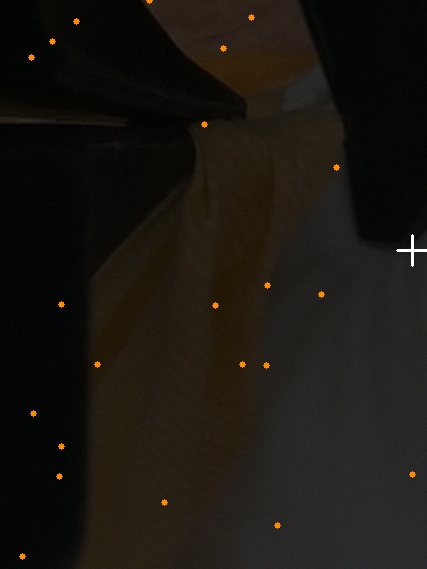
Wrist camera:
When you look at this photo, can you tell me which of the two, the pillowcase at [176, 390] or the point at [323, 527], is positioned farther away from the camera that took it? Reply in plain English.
The point at [323, 527] lies farther out.

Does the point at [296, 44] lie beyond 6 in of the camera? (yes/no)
yes

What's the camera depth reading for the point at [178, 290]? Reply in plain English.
I'd estimate 5.9 in.

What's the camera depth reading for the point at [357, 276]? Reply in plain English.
6.6 in or so.

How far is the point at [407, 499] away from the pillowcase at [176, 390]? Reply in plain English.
About 2.3 in, straight-line.

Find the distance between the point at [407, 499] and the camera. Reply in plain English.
About 7.2 in.

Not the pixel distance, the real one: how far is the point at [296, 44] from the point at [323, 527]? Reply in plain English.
I get 7.8 in.

